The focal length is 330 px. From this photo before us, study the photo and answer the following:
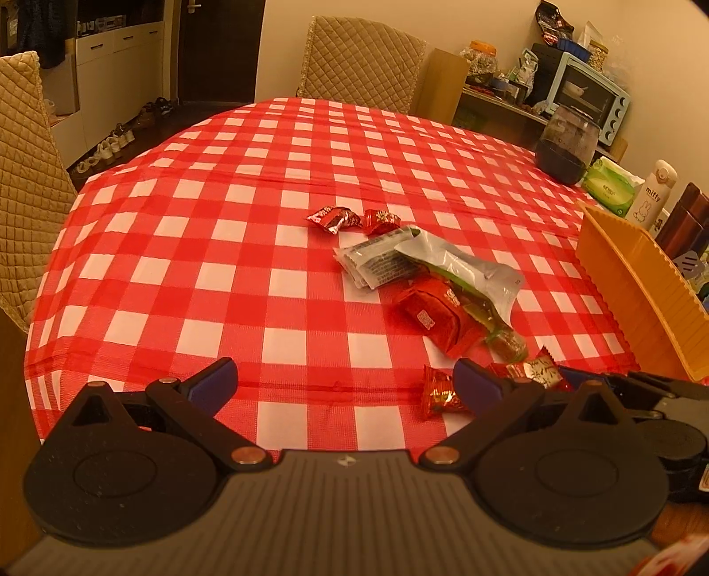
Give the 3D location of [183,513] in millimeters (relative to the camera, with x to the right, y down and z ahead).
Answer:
(-27, 39, 40)

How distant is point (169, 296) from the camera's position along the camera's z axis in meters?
0.215

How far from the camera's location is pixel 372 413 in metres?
0.183

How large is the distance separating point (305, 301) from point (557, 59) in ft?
4.642

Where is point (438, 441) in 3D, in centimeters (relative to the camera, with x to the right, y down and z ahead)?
(5.6, 9.6, 17.5)

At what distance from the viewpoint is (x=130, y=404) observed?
0.077m

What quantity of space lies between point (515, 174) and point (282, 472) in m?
0.612

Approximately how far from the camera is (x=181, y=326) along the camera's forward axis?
0.654 feet

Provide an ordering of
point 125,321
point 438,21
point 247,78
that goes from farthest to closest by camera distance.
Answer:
point 247,78 > point 438,21 > point 125,321

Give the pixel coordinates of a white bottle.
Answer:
(654, 192)

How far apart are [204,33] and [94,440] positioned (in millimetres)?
3274

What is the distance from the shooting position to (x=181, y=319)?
0.203 metres

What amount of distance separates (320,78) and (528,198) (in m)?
0.911

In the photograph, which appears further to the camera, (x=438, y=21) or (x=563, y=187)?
(x=438, y=21)

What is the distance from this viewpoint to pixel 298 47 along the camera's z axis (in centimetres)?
113.5

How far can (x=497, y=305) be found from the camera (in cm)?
24.7

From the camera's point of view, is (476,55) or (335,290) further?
(476,55)

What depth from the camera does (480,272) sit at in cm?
24.8
